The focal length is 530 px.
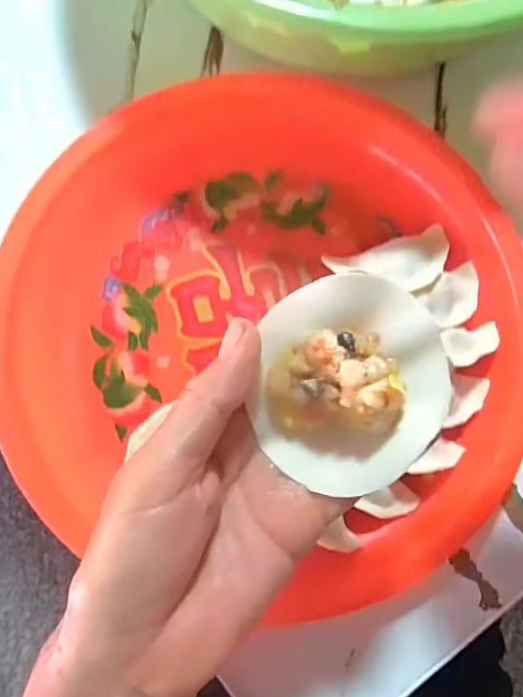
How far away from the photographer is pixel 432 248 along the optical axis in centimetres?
32.0

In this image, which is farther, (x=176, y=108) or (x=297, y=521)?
(x=176, y=108)

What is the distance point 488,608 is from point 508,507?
6.1 centimetres

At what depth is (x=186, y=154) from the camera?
0.330 m

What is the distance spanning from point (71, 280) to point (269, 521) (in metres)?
0.197

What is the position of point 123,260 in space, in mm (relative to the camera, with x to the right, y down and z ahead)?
(-80, -50, 330)

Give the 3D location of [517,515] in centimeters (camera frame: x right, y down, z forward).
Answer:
(15.6, 10.2, 30.3)

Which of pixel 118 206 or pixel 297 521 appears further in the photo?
pixel 118 206

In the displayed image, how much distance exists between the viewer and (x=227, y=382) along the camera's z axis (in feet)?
0.579

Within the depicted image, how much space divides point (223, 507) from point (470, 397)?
18.1 centimetres

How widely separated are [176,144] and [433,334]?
0.206 meters

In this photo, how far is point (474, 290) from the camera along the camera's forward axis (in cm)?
31.4

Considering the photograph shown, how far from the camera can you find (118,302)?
32.6 centimetres

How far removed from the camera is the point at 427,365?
191 millimetres

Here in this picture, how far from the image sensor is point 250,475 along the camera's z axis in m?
0.197

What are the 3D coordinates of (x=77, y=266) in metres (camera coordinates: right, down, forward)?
(-0.103, -0.045, 0.320)

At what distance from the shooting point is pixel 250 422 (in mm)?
194

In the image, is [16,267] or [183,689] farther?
[16,267]

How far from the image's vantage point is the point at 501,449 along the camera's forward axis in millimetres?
286

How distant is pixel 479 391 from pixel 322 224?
14.0cm

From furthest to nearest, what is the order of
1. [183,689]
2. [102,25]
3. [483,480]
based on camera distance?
[102,25] → [483,480] → [183,689]

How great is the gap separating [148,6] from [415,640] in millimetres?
418

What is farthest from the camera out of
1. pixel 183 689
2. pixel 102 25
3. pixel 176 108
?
pixel 102 25
